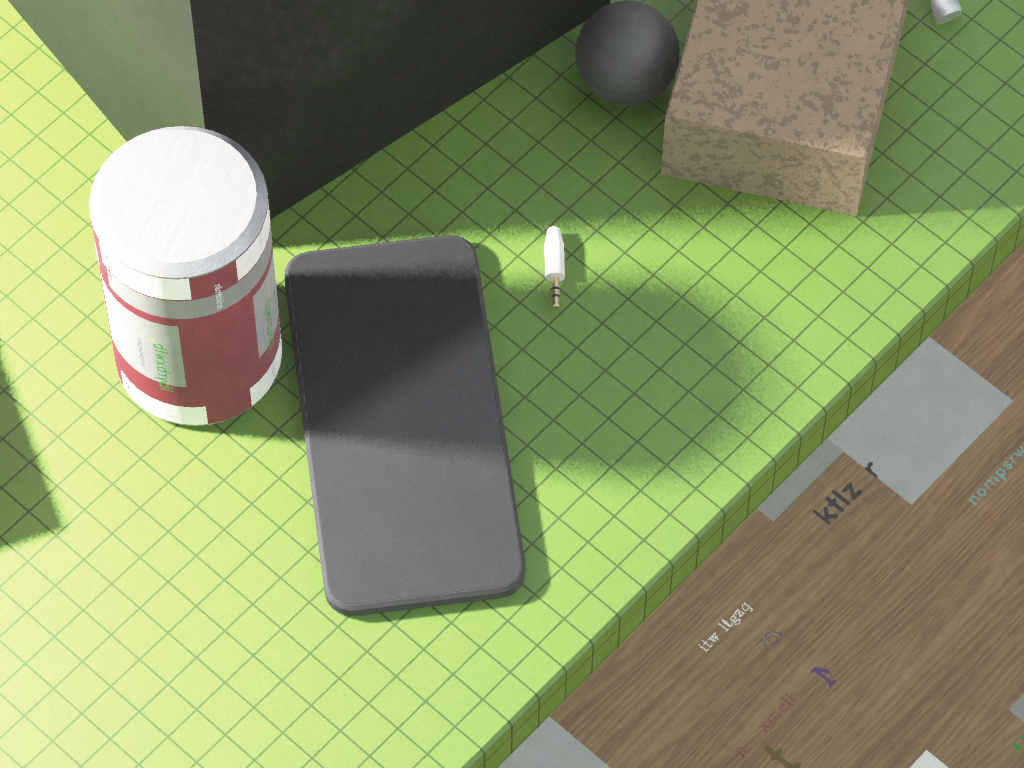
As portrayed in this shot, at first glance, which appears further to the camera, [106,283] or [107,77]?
[107,77]

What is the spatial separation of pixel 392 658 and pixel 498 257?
18.2cm

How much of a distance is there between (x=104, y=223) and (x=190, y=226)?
0.104 ft

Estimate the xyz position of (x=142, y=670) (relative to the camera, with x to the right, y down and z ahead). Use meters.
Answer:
(-0.140, 0.109, 1.452)

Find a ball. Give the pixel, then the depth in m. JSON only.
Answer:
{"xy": [627, 53], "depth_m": 1.543}

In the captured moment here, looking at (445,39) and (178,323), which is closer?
(178,323)

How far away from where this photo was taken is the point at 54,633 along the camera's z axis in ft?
4.79

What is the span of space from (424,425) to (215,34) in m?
0.18

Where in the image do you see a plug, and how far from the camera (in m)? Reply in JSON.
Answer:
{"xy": [554, 263], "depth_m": 1.531}

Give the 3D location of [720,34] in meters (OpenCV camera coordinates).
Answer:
(0.084, -0.141, 1.540)

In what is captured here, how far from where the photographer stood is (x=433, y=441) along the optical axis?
4.893 feet

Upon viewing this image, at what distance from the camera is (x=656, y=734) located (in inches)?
87.08

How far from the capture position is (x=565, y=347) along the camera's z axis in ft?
4.99

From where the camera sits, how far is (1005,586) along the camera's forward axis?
2260 mm

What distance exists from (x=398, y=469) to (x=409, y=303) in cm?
7.5

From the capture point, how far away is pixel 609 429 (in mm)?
1504

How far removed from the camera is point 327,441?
1491 millimetres

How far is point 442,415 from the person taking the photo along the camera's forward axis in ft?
4.91
